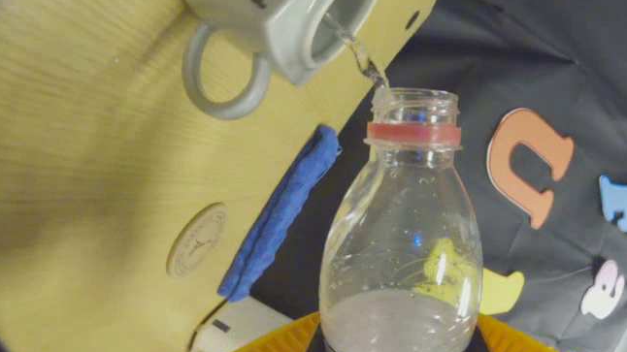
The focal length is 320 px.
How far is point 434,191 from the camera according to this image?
9.6cm

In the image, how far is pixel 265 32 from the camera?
77mm

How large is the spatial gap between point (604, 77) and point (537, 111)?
36.6cm

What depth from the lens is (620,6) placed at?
0.447 metres

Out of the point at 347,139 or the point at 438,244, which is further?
the point at 347,139

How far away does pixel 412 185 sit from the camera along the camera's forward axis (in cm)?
9.8

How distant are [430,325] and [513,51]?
1.013 m

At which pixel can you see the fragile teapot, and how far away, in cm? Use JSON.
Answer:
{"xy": [278, 4], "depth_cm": 7.1}

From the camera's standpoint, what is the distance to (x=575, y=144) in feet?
2.404

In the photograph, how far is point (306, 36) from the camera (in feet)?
0.289

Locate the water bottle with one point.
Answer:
[400,275]

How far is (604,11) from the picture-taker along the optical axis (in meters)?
0.479

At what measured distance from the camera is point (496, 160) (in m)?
0.715

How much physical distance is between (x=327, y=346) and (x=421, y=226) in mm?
70

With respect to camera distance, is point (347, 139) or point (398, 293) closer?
point (398, 293)

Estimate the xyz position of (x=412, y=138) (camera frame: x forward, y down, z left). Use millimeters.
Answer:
(94, -14, -31)

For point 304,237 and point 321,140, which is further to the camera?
point 304,237

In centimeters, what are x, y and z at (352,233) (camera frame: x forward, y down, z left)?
(10.2, 2.2, -1.3)

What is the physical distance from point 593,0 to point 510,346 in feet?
3.402
